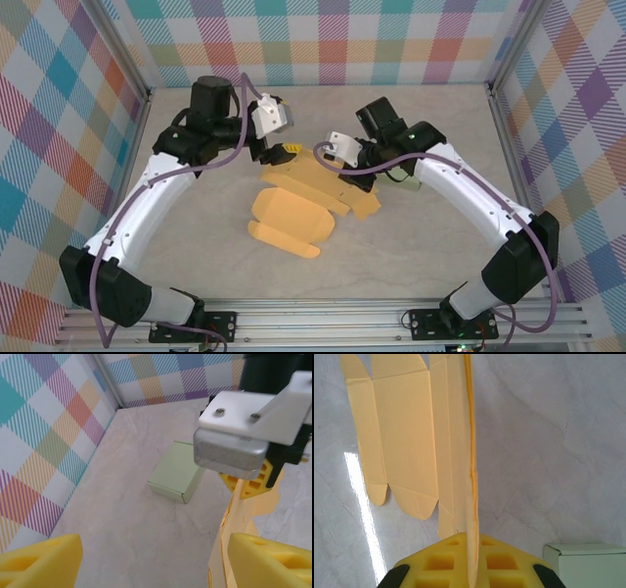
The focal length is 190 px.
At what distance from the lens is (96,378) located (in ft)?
2.433

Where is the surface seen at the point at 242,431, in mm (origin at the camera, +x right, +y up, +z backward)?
(48, 22, -104)

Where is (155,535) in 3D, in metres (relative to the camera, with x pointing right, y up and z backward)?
(0.006, -0.144, -0.431)

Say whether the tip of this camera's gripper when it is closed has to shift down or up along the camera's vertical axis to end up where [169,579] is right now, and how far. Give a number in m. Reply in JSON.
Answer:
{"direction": "down", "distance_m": 0.174}

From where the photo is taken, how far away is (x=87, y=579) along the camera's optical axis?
0.421 meters

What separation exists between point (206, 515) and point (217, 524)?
0.031 m

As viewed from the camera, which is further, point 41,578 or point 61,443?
point 61,443

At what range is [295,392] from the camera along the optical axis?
0.085 m

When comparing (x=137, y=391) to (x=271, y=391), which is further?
(x=137, y=391)

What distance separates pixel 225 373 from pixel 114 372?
1.384ft

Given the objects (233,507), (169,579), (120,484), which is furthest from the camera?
(120,484)

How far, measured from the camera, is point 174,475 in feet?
1.521

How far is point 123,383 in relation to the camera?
0.797m

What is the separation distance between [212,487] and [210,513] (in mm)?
67

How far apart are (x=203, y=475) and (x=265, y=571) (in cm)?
43.1

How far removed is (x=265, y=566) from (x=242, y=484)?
0.138 m

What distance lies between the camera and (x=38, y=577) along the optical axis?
61 mm

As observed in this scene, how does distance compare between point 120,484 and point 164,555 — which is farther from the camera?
point 120,484

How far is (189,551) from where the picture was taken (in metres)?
0.388

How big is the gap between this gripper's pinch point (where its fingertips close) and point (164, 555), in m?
0.337

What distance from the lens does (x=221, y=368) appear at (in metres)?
0.655

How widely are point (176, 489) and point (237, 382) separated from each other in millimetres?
500

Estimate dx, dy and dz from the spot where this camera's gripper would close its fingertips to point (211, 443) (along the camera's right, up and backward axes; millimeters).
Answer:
(33, 52, -18)

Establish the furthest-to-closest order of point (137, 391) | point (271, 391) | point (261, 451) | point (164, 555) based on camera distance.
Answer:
1. point (137, 391)
2. point (164, 555)
3. point (271, 391)
4. point (261, 451)

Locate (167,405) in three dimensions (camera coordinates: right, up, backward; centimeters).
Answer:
(5.2, 25.1, -72.4)

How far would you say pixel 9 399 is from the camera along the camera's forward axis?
457mm

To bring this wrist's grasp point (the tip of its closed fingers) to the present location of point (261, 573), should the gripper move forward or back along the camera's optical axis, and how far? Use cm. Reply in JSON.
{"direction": "back", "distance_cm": 2.6}
